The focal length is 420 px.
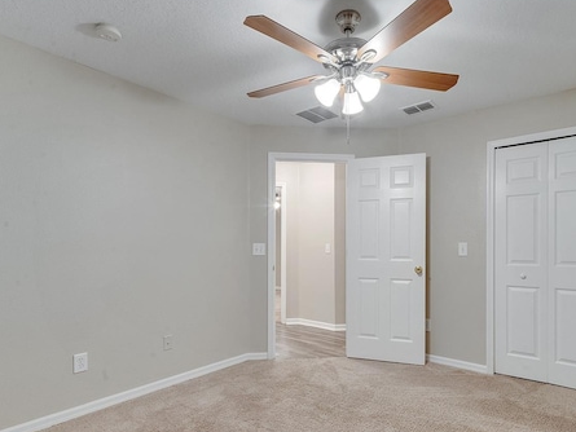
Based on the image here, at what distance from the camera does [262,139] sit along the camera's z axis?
430 cm

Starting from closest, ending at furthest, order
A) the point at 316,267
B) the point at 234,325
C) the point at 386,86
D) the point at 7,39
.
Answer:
1. the point at 7,39
2. the point at 386,86
3. the point at 234,325
4. the point at 316,267

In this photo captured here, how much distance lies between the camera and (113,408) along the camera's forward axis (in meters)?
2.98

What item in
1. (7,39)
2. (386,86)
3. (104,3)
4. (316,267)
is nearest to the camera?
(104,3)

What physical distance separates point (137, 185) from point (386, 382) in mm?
2512

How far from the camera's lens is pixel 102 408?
9.75ft

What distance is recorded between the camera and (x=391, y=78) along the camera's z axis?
234cm

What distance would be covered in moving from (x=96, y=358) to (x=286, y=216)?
11.5ft

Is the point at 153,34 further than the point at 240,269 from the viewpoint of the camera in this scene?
No

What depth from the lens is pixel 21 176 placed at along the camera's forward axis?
8.78ft

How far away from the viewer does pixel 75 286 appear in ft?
9.52

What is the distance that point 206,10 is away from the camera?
2.26 meters

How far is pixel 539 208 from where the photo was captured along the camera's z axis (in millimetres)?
3314

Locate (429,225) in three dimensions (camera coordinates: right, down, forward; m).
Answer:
(1.39, 0.10, 4.04)

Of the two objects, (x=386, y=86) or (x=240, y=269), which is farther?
(x=240, y=269)

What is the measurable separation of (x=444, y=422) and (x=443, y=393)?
532 mm

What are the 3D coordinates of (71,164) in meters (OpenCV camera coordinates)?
(-1.41, -0.33, 2.93)

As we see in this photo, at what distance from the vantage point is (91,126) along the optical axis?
120 inches

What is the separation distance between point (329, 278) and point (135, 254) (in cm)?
296

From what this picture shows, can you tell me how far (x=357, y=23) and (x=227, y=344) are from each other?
9.68 feet

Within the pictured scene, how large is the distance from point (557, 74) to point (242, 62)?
2.18 meters

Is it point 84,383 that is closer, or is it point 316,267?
point 84,383

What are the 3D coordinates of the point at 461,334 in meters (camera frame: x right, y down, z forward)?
(1.60, 1.09, 3.74)
